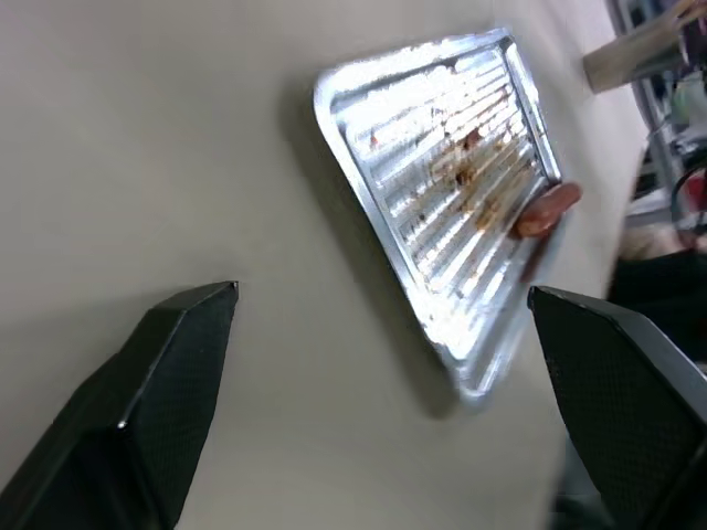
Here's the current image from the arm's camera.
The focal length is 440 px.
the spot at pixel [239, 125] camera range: 4.9 inches
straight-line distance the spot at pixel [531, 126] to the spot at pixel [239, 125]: 9.5 inches
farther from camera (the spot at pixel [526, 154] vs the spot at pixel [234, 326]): the spot at pixel [526, 154]
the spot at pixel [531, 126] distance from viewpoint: 11.8 inches
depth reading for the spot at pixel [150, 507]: 2.5 inches
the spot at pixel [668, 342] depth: 2.7 inches
